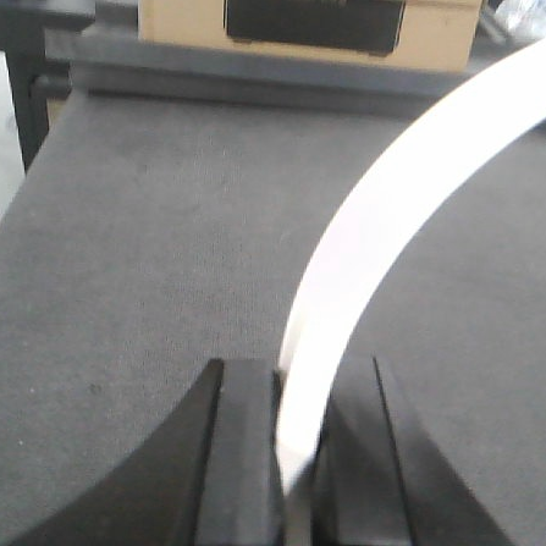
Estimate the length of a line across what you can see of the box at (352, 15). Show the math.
True size: about 46.5 cm
Edges: (141, 15), (478, 15)
Apparent size = 478 - 141 = 337 px
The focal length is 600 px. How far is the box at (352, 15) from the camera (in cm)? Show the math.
Distance from the camera = focal length * true size / apparent size = 600 * 46.5 / 337 = 82.8 cm
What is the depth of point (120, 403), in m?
0.45
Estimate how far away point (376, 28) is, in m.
0.85
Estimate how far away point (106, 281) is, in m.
0.55
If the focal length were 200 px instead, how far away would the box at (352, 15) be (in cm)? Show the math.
Distance from the camera = focal length * true size / apparent size = 200 * 46.5 / 337 = 27.6 cm
